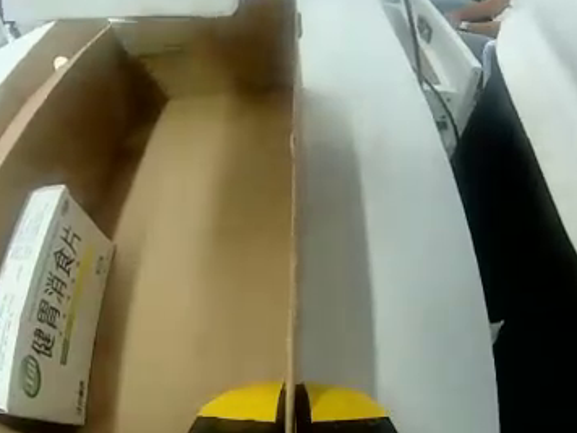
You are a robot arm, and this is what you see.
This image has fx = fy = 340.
The 3D distance between point (393, 12) and point (250, 428) comes to 29.4in.
The 3D distance between point (389, 244) and point (282, 320) comes to 3.0in.
The 3D distance between point (324, 381) and point (226, 265) comes to 3.2in.
Between point (389, 244) and point (282, 320), the one lying at greater depth is point (389, 244).
The offset in depth of point (393, 12) relative to point (324, 381) is 17.6in.
Of point (250, 428) and point (23, 159), the lower depth value goes to point (250, 428).
The camera's distance to point (226, 265) comes out to 7.3in.
